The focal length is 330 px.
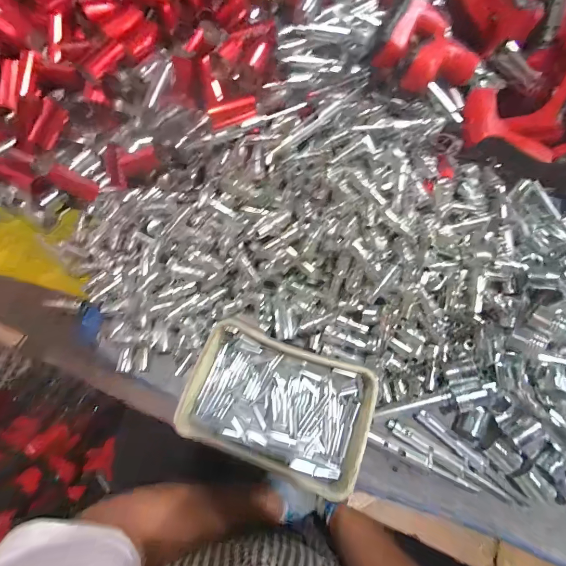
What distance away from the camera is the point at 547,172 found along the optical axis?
43.0 cm

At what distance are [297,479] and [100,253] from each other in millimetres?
379

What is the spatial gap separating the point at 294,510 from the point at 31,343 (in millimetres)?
425

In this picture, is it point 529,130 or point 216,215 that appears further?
point 529,130

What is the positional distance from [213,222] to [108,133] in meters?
0.226

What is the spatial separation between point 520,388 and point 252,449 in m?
0.311

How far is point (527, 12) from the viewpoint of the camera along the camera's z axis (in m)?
0.408

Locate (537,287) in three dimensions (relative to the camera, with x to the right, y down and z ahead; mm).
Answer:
(313, 6, 407)

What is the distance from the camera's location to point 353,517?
0.445 m

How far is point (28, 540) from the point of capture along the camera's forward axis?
0.829 ft

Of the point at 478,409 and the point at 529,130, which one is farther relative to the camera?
the point at 529,130

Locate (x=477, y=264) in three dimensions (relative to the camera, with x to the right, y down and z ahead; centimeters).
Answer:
(23.8, -2.3, 40.3)

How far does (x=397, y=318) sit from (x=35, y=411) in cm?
75.6

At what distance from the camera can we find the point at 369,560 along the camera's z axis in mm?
410

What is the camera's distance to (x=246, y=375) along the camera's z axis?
0.405 meters

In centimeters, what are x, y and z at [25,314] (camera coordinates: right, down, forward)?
(-34.9, 4.3, 44.6)

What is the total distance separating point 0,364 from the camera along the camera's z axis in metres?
0.801

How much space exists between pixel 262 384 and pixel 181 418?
3.91 inches

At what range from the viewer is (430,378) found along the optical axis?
39.4cm

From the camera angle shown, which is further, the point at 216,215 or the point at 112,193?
the point at 112,193

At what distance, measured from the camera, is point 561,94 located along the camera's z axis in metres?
0.417
